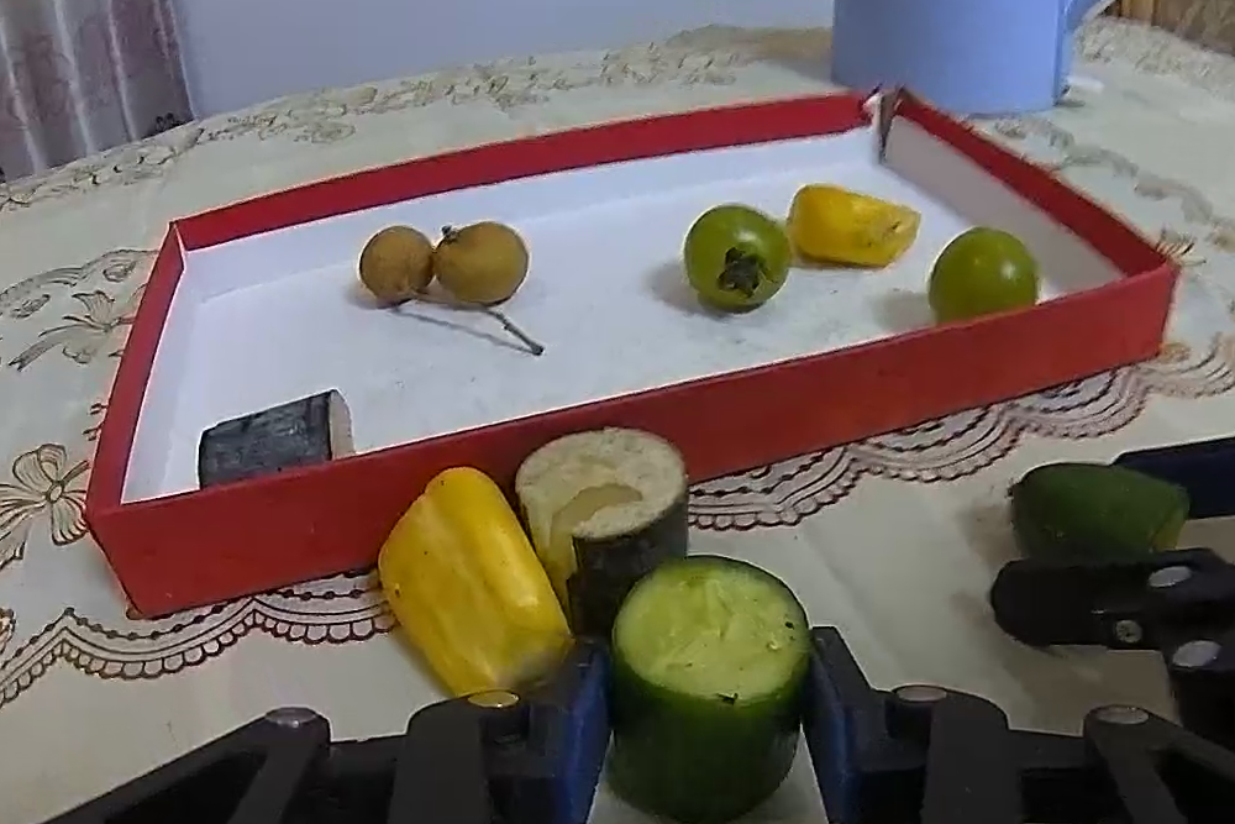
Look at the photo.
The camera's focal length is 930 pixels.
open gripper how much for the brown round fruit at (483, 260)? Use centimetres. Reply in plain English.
To grasp the brown round fruit at (483, 260), the gripper must open about 3.1 centimetres.
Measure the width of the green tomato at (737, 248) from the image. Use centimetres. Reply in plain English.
The true width of the green tomato at (737, 248) is 3.4 centimetres.
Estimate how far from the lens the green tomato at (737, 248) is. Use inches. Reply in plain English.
From where the picture was taken, the green tomato at (737, 248) is about 11.2 inches away.
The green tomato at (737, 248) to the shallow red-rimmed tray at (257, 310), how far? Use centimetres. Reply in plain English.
The estimated distance from the shallow red-rimmed tray at (257, 310) to the green tomato at (737, 248) is 17.7 centimetres.
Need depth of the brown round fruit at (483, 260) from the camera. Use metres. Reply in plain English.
In camera coordinates, the brown round fruit at (483, 260) has a depth of 0.289 metres.
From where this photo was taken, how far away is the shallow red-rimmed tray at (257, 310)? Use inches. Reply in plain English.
Seen from the camera, the shallow red-rimmed tray at (257, 310) lies at a depth of 12.2 inches.
